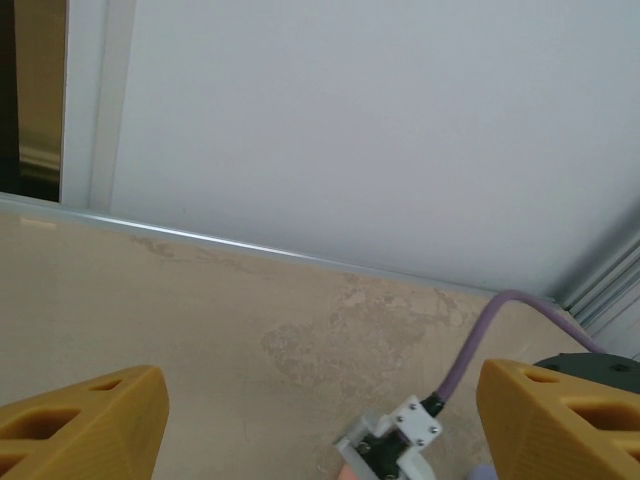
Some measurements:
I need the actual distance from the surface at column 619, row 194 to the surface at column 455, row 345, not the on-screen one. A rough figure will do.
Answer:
19 in
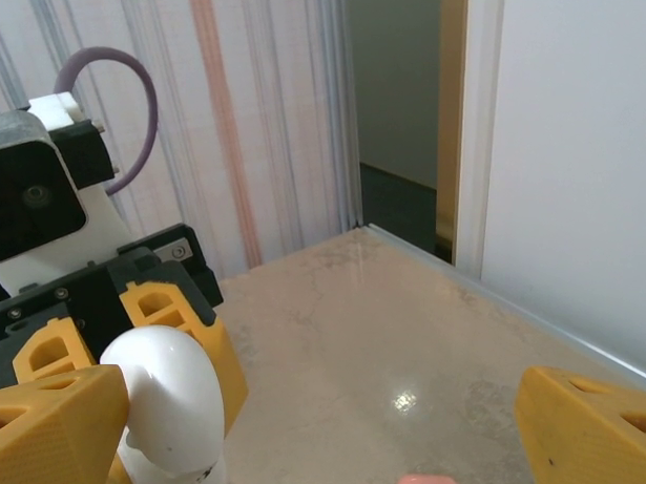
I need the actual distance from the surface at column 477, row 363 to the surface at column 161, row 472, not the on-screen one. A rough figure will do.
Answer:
21 in
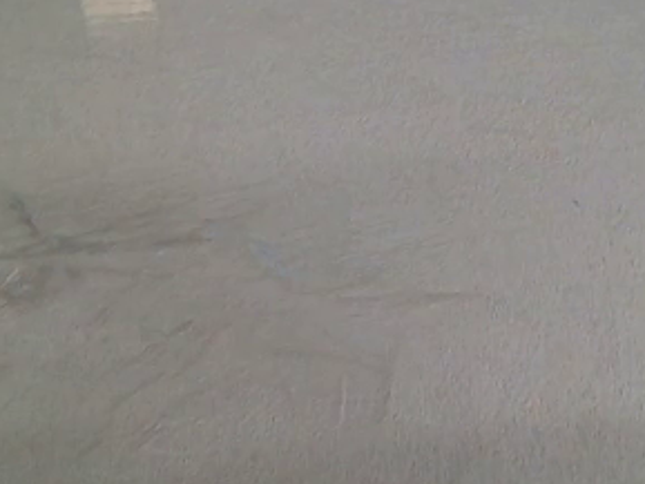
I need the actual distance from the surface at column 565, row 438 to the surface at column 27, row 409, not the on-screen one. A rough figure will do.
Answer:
4 in
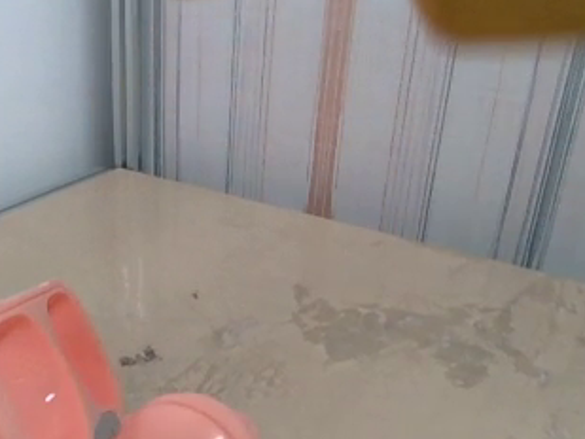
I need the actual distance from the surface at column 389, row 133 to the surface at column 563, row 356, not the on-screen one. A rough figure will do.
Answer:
12 in
